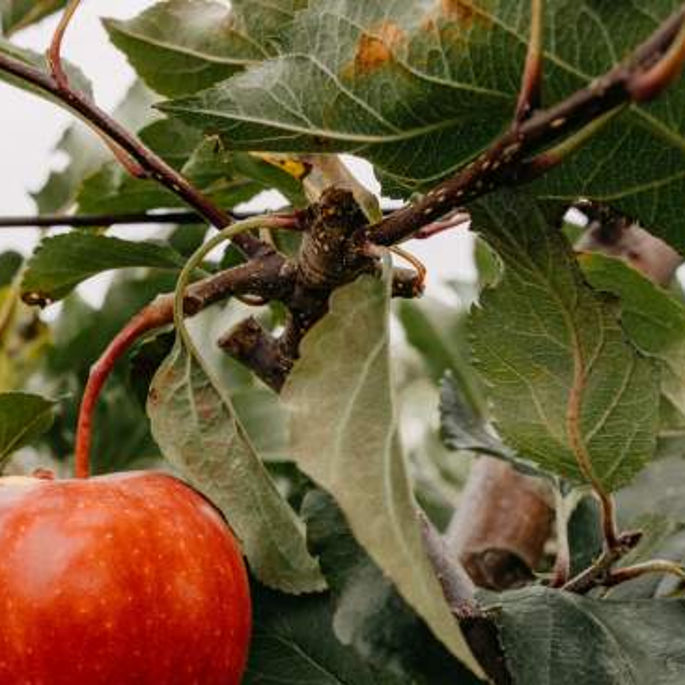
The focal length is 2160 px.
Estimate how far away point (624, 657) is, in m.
0.457
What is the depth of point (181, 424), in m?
0.479
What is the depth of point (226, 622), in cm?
48.7
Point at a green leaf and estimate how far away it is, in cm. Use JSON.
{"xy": [364, 445], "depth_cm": 39.8}
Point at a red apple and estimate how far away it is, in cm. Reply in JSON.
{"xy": [79, 622], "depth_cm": 47.9}
